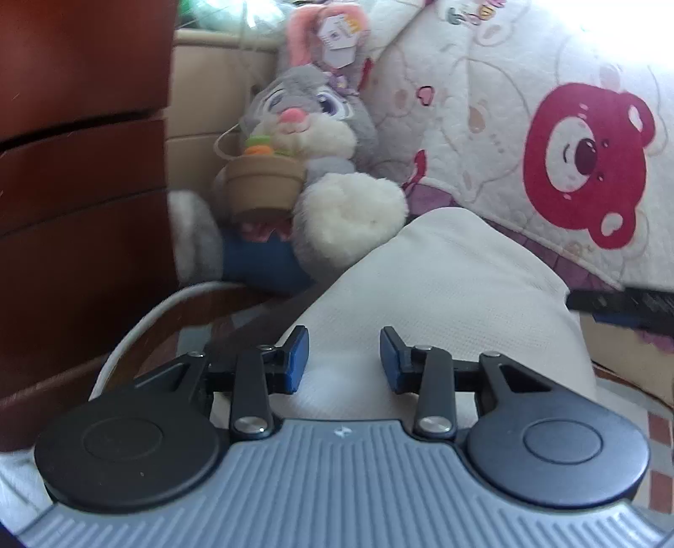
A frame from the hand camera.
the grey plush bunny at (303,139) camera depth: 345 mm.
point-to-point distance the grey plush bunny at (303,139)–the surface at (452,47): 292 mm.
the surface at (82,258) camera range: 161 mm.
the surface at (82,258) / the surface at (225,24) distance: 382 mm.
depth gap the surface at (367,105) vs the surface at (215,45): 142 mm.
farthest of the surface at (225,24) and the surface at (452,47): The surface at (452,47).
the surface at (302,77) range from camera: 376 mm.
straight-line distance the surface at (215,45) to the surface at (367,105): 268 mm.
